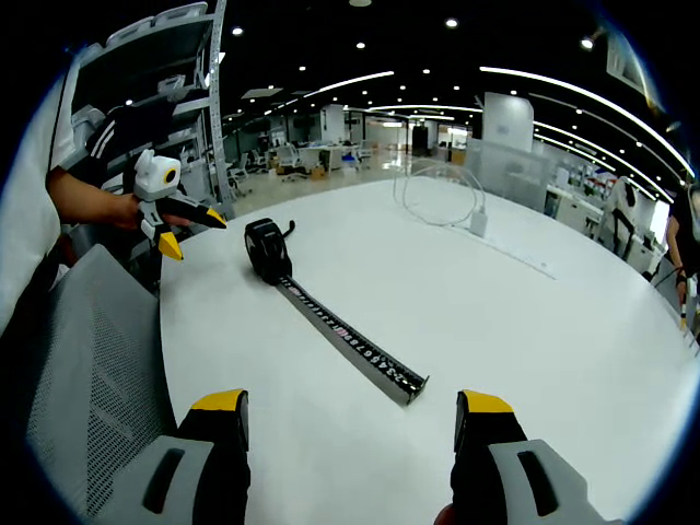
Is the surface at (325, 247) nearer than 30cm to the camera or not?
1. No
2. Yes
1.
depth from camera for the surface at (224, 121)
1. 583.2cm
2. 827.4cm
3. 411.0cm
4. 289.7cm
3.
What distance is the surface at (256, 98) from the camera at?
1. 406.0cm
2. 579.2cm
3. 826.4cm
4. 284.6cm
1.
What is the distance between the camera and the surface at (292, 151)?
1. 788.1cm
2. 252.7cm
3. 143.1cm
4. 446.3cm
4.
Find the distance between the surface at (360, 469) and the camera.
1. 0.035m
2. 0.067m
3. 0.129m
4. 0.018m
3.
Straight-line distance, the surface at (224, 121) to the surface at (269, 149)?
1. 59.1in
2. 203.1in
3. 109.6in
1.
